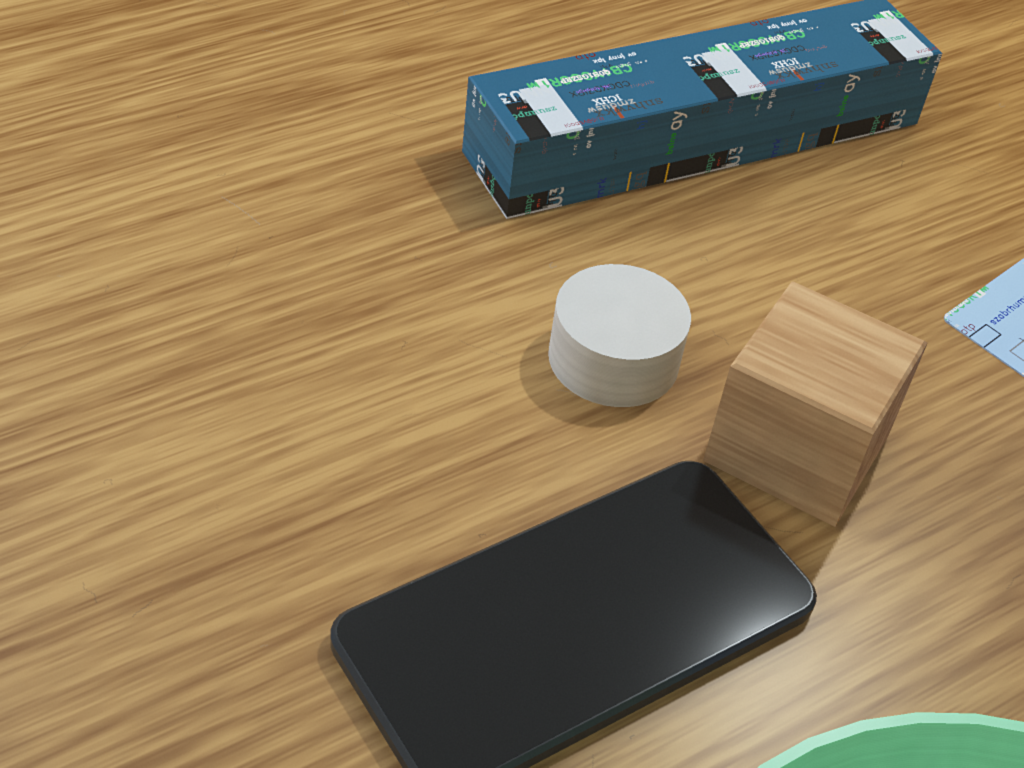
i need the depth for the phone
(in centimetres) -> 45.5 cm
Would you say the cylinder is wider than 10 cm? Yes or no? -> no
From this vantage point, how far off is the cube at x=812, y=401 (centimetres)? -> 47.1 cm
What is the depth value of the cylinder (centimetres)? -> 51.9 cm
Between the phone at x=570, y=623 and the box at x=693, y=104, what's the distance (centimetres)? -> 23.6 cm
